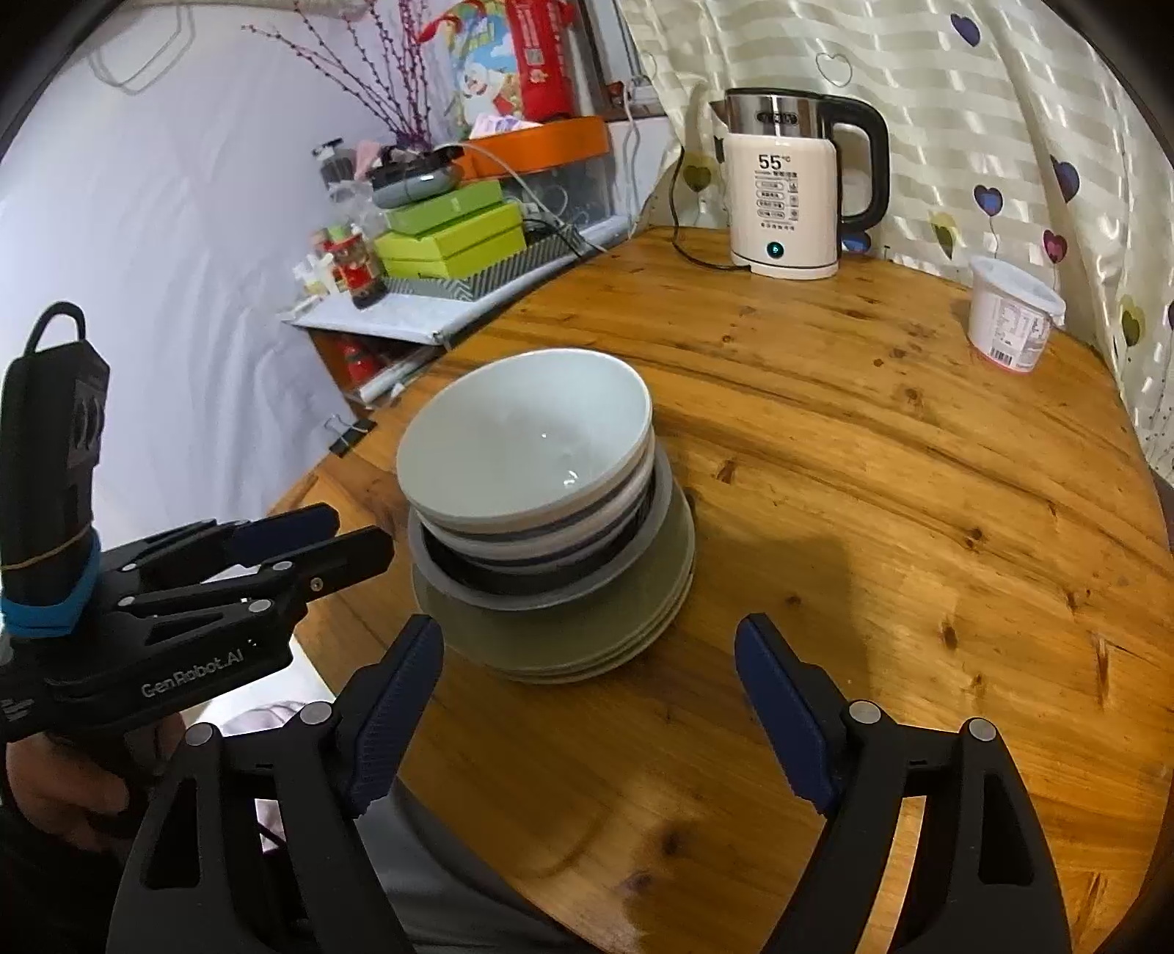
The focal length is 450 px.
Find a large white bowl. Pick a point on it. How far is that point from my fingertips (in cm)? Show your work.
Where the fingertips would meet: pixel (589, 622), depth ≈ 12.9 cm
Large white bowl: pixel (523, 442), depth ≈ 20.8 cm
Forward = object depth − fingertip depth = 20.8 − 12.9 = 7.9 cm
Right of the fingertips ≈ -3.0 cm
Down from the fingertips ≈ -6.3 cm
Straight-line distance = √(forward² + right² + down²) = √(7.9² + (-3.0)² + (-6.3)²) = 10.5 cm
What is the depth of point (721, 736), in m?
0.174
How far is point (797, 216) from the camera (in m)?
0.388
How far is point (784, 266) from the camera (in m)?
0.440
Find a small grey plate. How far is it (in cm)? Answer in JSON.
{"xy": [662, 475], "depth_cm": 19.9}
